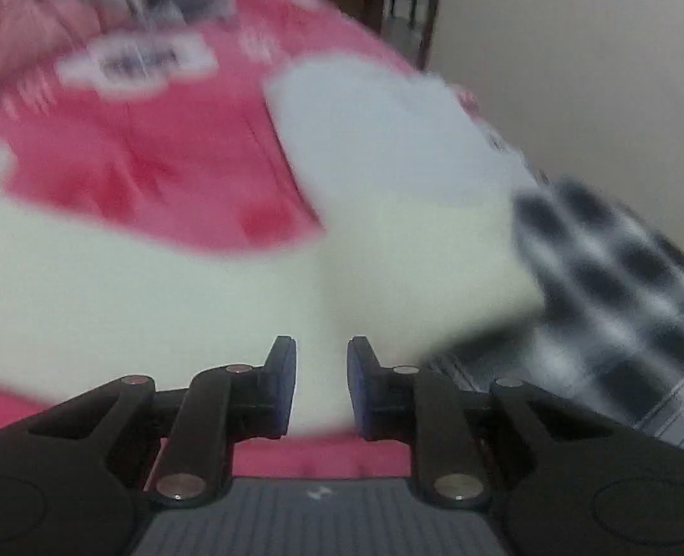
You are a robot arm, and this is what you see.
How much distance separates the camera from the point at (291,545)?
About 0.049 meters.
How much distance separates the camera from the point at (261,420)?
About 0.092 meters.
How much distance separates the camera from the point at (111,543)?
About 0.045 meters.
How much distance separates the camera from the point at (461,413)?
About 0.082 meters.
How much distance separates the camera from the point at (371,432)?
About 0.095 meters.
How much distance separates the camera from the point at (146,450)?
About 0.076 meters.
